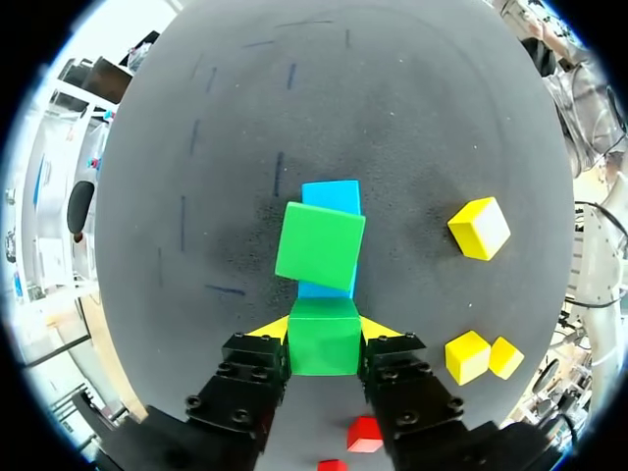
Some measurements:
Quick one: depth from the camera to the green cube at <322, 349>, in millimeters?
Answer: It's about 77 mm away.
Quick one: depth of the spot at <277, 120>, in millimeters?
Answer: It's about 133 mm away.
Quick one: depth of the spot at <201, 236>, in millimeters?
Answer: It's about 142 mm away.
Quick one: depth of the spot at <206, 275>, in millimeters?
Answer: It's about 143 mm away.
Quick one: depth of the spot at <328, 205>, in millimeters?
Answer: It's about 105 mm away.
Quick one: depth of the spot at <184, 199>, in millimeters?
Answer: It's about 141 mm away.
